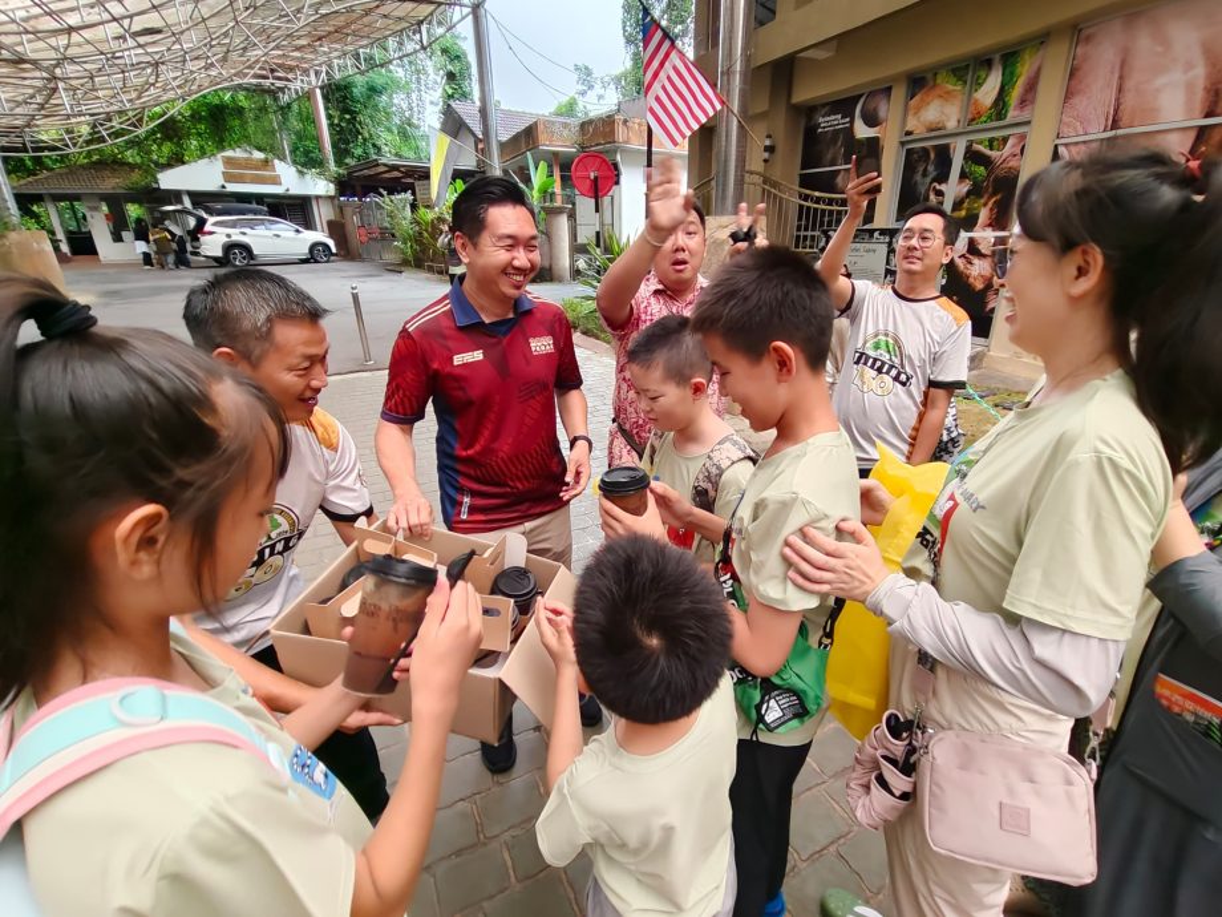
So how far away from us is the yellow plastic bag located at (857, 619) in this picture?
Answer:
962 mm.
Is the brown iced drink located at (385, 621) further away from the camera than the dark trousers located at (348, 758)? (yes/no)
Answer:
No.
Estimate depth: the pink shoulder bag located at (983, 791).
Answer:
777 mm.
Work out how far the dark trousers located at (348, 758) is from the cardboard box located at (497, 654).
Answer:
328 mm.
How far is point (909, 738) beyond point (659, 582) as seen from the camera?
Answer:
124 mm.
Which is at less depth: point (1148, 186) or the cardboard box located at (497, 654)?
Answer:
Point (1148, 186).
Under 1200 mm from the camera, point (79, 561)? (yes/no)
Answer:
Yes.
